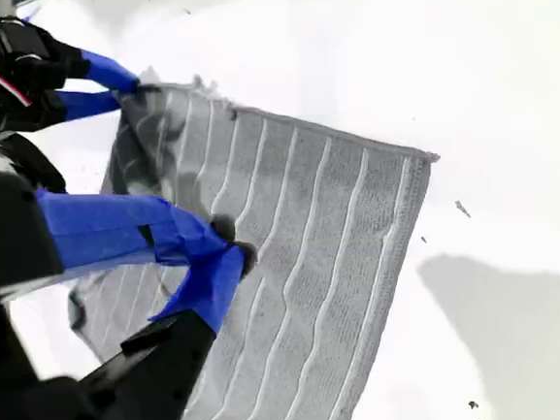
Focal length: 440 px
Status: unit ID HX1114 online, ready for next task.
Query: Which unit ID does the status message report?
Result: HX1114
Query: Can you estimate how far the towel at pixel (318, 247) is from the spot at pixel (366, 345)?
Result: roughly 55 millimetres
Query: The towel at pixel (318, 247) — depth?
Result: roughly 233 millimetres
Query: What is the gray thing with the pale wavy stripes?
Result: A striped cloth or towel
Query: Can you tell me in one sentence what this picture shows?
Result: Two black robotic grippers with blue-covered fingers are at a gray striped cloth lying on a white surface.
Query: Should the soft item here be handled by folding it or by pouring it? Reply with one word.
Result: Folding
